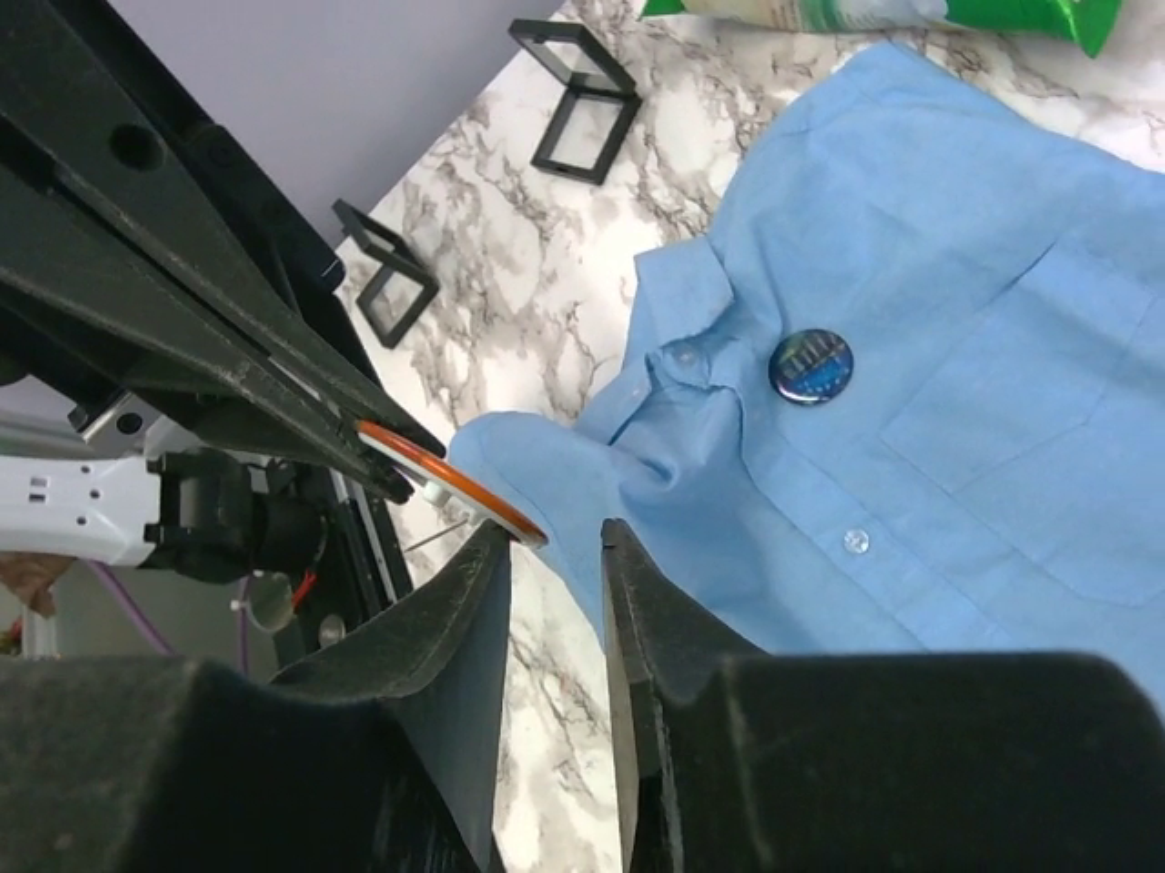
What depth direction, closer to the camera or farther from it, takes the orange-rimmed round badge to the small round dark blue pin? Farther
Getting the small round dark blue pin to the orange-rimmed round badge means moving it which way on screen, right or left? Left
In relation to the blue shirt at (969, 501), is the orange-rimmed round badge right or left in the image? Left
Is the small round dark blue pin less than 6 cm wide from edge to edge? Yes
